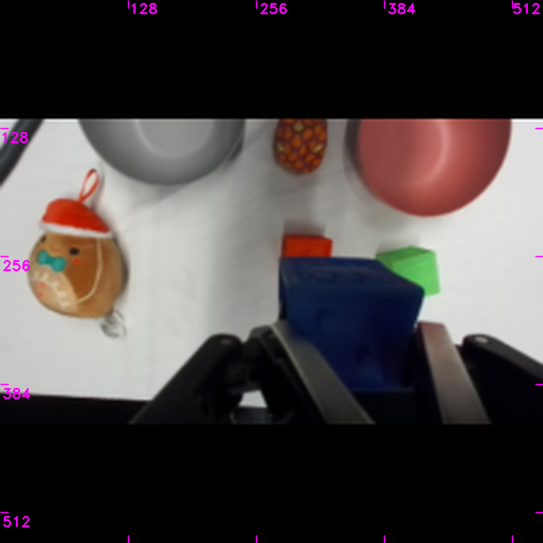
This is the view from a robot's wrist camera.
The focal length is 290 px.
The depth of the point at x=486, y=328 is 44.6 centimeters.
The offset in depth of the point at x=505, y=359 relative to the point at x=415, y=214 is -24.3 centimeters.
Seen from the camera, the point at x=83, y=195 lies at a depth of 34.4 centimeters.
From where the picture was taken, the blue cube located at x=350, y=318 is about 11.5 centimeters away.
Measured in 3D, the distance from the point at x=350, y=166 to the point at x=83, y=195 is 32.9 centimeters.
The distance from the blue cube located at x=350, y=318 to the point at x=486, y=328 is 44.8 centimeters.
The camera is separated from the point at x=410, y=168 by 38.5 centimeters.
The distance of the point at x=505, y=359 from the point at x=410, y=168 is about 34.8 centimeters.
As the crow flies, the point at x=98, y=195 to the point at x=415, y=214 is 39.1 centimeters.
